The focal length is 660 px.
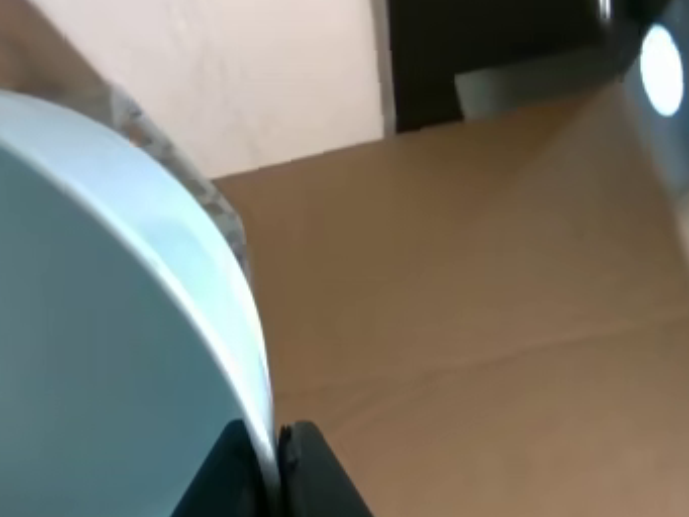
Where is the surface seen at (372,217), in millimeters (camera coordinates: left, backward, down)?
(-46, -1174, -74)

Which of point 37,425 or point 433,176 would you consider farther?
point 433,176

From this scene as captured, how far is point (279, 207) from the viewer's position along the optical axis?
1199 millimetres

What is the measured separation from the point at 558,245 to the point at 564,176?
4.77 inches

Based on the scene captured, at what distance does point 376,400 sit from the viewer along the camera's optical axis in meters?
1.10

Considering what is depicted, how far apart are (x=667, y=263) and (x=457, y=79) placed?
44.2 centimetres

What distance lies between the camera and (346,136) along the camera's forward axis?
3.775ft

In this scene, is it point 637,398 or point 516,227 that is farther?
point 516,227

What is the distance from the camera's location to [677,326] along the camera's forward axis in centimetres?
108.2

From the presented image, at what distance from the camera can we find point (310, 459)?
0.08m

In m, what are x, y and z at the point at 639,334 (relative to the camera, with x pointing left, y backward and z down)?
(-0.452, -1.086, 0.116)

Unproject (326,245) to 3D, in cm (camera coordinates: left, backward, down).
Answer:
(3.6, -117.1, -2.4)

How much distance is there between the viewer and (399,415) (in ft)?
3.58

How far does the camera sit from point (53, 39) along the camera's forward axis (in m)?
0.68

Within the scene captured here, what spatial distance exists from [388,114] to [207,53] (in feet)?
1.31

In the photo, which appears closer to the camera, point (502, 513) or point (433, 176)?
point (502, 513)

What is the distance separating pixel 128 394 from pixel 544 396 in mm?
1026

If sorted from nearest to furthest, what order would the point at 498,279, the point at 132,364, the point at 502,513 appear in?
1. the point at 132,364
2. the point at 502,513
3. the point at 498,279

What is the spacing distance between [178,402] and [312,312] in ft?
3.34

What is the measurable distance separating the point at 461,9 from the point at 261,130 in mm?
358

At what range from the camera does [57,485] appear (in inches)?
5.34

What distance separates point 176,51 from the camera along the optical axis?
0.79m

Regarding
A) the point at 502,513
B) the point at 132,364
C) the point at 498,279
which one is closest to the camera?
the point at 132,364
